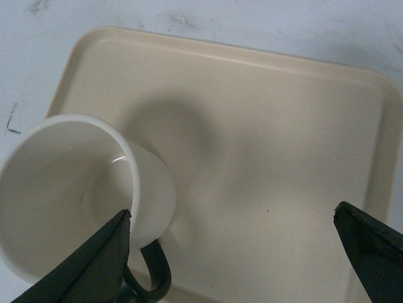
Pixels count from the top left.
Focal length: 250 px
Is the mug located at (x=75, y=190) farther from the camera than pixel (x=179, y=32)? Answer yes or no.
No.
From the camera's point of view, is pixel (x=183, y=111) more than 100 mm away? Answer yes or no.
Yes.
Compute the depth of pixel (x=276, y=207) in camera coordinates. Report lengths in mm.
200 mm from the camera.
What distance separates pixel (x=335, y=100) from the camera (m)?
That's 0.210 m.
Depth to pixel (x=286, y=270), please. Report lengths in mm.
Estimated at 190 mm.
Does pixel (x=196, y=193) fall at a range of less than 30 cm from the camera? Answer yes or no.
Yes.
